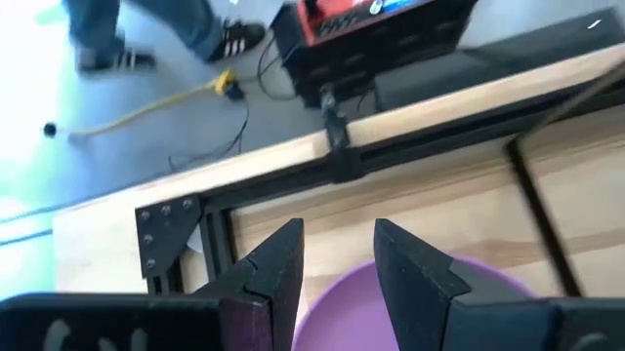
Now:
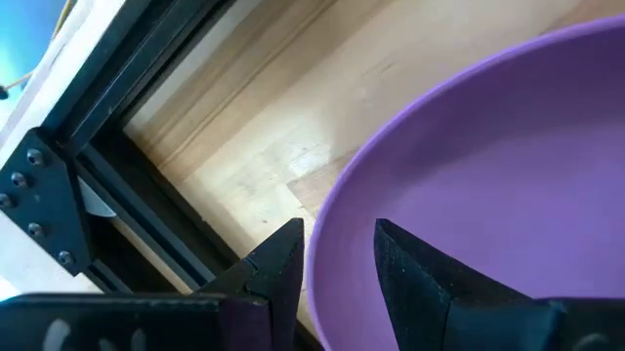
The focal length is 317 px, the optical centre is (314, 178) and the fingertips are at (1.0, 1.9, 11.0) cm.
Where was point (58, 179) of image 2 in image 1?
[188, 219]
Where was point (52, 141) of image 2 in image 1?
[201, 201]
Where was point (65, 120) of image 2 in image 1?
[213, 195]
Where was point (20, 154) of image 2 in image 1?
[179, 200]
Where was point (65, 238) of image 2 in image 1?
[161, 252]
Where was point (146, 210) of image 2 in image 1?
[224, 258]
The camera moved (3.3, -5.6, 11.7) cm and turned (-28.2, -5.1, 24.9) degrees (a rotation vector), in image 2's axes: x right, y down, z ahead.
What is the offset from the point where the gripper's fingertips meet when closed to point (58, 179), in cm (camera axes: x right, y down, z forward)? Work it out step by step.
Same point in image 1: (188, 219)
Lens distortion: small
Corrected for the turn = (188, 219) rotated by (28.2, 5.1, -24.9) degrees = (212, 109)
Parallax in x = 212 - 58 = 154 px
Pixels from centre = 212 - 314 = -102 px
Depth = (focal length * move right - pixels from centre * move ahead) / parallax = (317 * 3.3 - (-102) * 11.7) / 154 = (1046.1 - (-1193.4)) / 154 = 2239.5 / 154 = 14.5 cm
Right of the camera ~ -11.9 cm
Down from the camera ~ 0.1 cm
From the fingertips = (right, down, depth) - fingertips = (-11.9, 0.1, 14.5) - (1.0, 1.9, 11.0) = (-12.9, -1.8, 3.5) cm
Between the fingers? no
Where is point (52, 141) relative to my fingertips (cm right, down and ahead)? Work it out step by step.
Same point in image 1: (201, 201)
Lens distortion: small
Corrected for the turn = (201, 201) rotated by (28.2, 5.1, -24.9) degrees = (213, 87)
Parallax in x = 213 - 52 = 161 px
Pixels from centre = 213 - 314 = -101 px
Depth = (focal length * move right - pixels from centre * move ahead) / parallax = (317 * 3.3 - (-101) * 11.7) / 161 = (1046.1 - (-1181.7)) / 161 = 2227.8 / 161 = 13.8 cm
Right of the camera ~ -11.6 cm
Down from the camera ~ -1.6 cm
From the fingertips = (right, down, depth) - fingertips = (-11.6, -1.6, 13.8) - (1.0, 1.9, 11.0) = (-12.6, -3.5, 2.8) cm
Between the fingers? no
